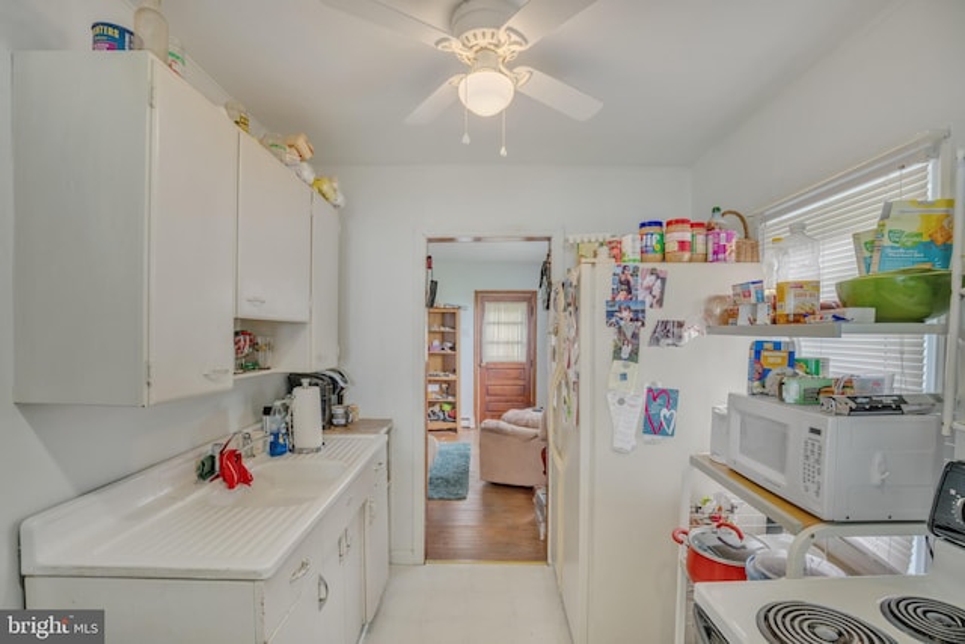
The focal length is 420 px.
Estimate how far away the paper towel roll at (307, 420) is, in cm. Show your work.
Edge pixels: (305, 380), (308, 452)
Actual span ≈ 33.1 cm
Span in the image = √((308 - 305)² + (452 - 380)²) = 72 px
Distance = focal length × actual span / span in the image = 420 × 33.1 / 72 = 193.1 cm
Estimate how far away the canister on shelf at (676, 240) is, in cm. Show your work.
Edge pixels: (678, 218), (678, 262)
Actual span ≈ 18.4 cm
Span in the image = 262 - 218 = 44 px
Distance = focal length × actual span / span in the image = 420 × 18.4 / 44 = 175.6 cm
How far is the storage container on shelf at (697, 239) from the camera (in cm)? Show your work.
Edge pixels: (699, 221), (699, 262)
Actual span ≈ 17.1 cm
Span in the image = 262 - 221 = 41 px
Distance = focal length × actual span / span in the image = 420 × 17.1 / 41 = 175.2 cm
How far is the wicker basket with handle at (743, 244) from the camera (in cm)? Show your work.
Edge pixels: (733, 209), (750, 262)
Actual span ≈ 23.7 cm
Span in the image = √((750 - 733)² + (262 - 209)²) = 56 px
Distance = focal length × actual span / span in the image = 420 × 23.7 / 56 = 177.8 cm
